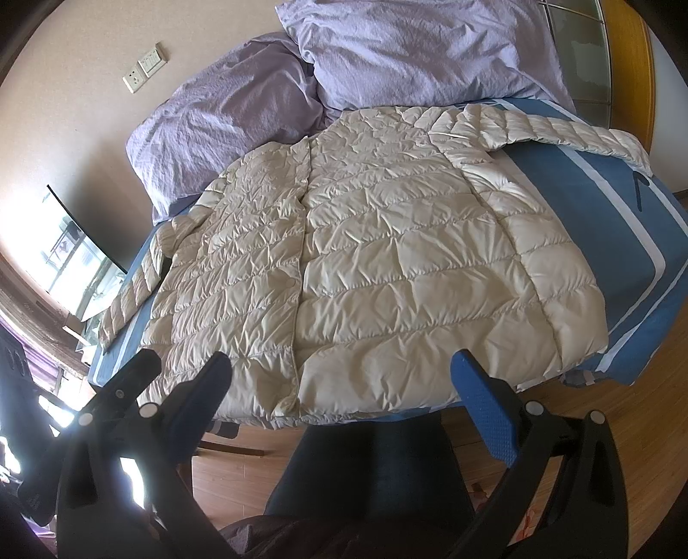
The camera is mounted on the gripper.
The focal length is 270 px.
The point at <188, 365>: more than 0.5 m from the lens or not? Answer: no
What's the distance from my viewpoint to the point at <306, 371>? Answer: Roughly 0.184 m from the viewpoint.
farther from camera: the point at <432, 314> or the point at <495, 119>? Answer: Looks like the point at <495, 119>.
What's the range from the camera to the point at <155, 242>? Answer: 0.446 m, roughly.
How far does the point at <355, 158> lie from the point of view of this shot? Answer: I'd say 0.368 m.
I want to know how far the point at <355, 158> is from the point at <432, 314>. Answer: It comes to 0.286 m.
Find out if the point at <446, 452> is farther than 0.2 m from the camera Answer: yes
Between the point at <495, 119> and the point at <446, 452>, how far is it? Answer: Roughly 0.526 m.
